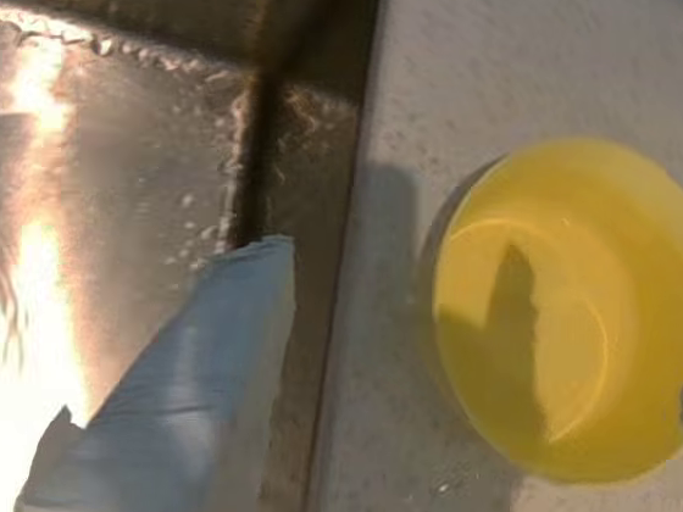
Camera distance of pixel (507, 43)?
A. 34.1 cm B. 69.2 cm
A. 34.1 cm
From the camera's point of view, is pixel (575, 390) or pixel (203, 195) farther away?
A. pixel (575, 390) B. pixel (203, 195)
B. pixel (203, 195)
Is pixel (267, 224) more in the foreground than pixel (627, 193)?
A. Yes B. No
B. No
